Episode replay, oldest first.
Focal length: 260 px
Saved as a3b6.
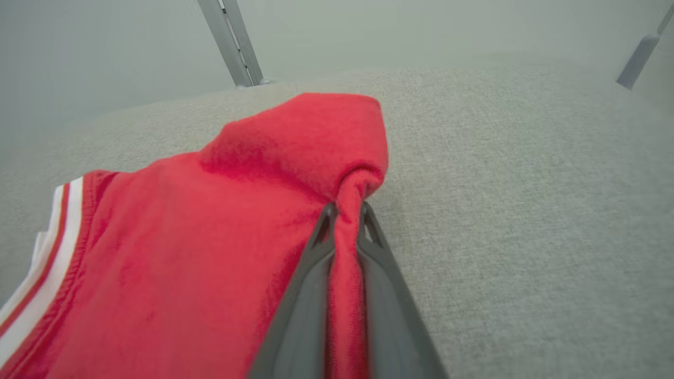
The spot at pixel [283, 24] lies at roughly 55.2 centimeters from the camera.
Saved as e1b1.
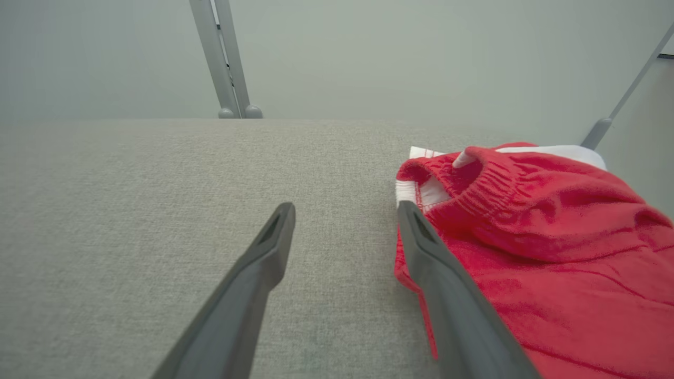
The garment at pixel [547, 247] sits 11.8 centimeters from the camera.
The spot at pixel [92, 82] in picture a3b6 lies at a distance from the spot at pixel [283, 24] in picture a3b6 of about 49.8 centimeters.
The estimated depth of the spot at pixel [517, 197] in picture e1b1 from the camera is 11.7 centimeters.
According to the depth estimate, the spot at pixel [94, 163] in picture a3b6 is 24.0 centimeters from the camera.
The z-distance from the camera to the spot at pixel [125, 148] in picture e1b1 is 27.4 centimeters.
